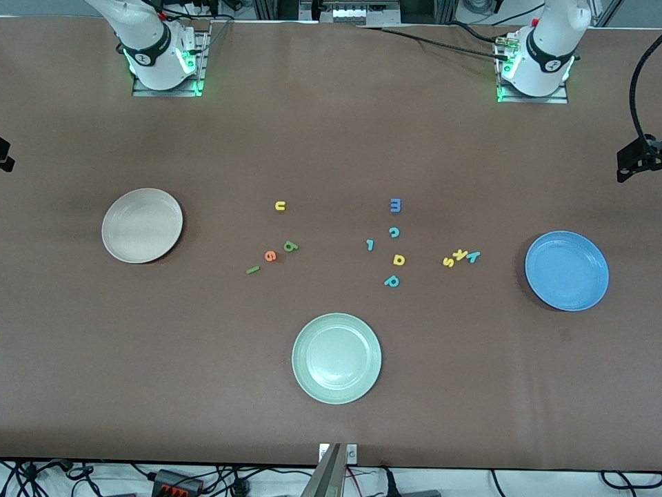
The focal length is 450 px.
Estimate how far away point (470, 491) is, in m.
0.945
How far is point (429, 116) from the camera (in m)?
1.238
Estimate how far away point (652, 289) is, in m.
1.083
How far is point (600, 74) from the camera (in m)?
1.285
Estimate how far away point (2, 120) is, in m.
1.238
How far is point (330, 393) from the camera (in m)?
0.999
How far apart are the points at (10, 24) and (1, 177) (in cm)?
51.2
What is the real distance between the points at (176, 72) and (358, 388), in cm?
97.8
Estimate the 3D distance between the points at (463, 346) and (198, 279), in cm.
65.1
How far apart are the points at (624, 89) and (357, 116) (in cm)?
75.9
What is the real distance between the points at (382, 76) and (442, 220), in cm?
45.9
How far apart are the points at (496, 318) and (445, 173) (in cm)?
39.5
